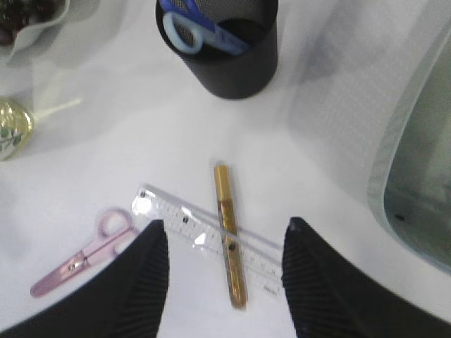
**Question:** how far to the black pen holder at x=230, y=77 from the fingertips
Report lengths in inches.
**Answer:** about 6.1 inches

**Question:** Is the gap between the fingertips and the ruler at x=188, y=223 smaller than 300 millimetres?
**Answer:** yes

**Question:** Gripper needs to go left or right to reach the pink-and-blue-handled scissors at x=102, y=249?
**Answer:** left

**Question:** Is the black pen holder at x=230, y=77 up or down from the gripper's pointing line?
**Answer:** up

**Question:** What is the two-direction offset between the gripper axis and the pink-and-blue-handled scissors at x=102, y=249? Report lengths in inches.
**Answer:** 4.4 inches left, 5.7 inches down

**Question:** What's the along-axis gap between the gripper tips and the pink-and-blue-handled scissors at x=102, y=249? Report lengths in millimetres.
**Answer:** about 167 millimetres

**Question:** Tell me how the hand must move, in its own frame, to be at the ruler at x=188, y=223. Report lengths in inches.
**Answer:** 1.2 inches left, 4.6 inches down, 6.5 inches forward

